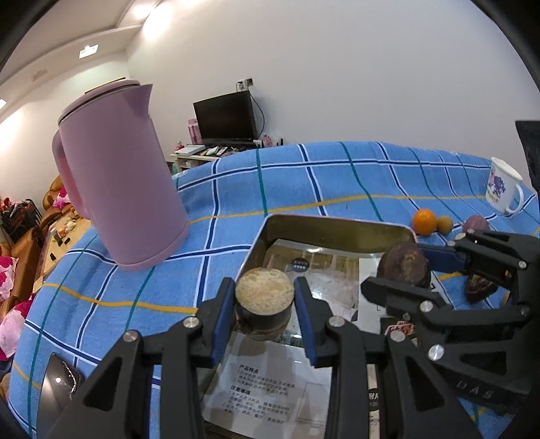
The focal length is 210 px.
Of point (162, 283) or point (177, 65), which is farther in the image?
point (177, 65)

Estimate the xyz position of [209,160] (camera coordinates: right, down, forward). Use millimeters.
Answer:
(-485, -625, 1712)

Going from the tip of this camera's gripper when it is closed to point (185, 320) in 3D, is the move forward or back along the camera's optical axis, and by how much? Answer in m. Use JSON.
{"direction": "back", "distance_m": 0.053}

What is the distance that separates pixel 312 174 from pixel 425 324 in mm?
277

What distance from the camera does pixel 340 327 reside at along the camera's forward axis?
73mm

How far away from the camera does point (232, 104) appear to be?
151.9 cm

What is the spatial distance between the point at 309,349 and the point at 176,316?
0.150m

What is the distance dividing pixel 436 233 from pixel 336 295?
0.610 feet

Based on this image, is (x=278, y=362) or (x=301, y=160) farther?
(x=301, y=160)

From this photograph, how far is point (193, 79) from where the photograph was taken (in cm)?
175.8

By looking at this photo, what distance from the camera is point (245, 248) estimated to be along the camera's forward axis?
240mm

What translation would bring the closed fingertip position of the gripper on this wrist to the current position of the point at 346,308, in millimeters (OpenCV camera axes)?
(73, 33, 33)

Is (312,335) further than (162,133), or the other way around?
(162,133)

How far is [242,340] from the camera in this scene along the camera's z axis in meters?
0.152

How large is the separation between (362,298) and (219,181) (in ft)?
0.889

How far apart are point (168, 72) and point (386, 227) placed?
301.3 cm

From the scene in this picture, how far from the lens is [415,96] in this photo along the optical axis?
78.1 cm

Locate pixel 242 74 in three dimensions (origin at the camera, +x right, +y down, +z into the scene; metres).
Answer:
(-0.189, -1.365, 1.419)

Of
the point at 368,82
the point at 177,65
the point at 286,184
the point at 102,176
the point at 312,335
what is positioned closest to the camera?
the point at 312,335

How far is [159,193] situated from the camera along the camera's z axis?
227mm

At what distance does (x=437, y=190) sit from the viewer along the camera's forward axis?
287 mm

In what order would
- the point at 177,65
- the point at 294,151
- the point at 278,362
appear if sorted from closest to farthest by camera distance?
the point at 278,362
the point at 294,151
the point at 177,65

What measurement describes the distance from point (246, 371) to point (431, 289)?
192 millimetres

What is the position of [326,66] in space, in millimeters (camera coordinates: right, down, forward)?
(417, -1110, 1020)

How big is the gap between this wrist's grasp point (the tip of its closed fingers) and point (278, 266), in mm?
81

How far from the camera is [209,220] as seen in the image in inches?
11.81

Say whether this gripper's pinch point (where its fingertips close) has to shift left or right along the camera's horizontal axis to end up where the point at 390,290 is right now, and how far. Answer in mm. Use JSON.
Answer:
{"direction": "right", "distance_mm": 71}
